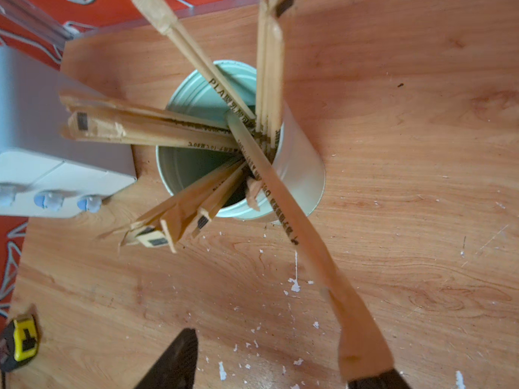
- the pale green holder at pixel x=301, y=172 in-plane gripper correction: Right by 2.3 centimetres; up by 1.1 centimetres
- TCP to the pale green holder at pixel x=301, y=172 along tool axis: 13.5 centimetres
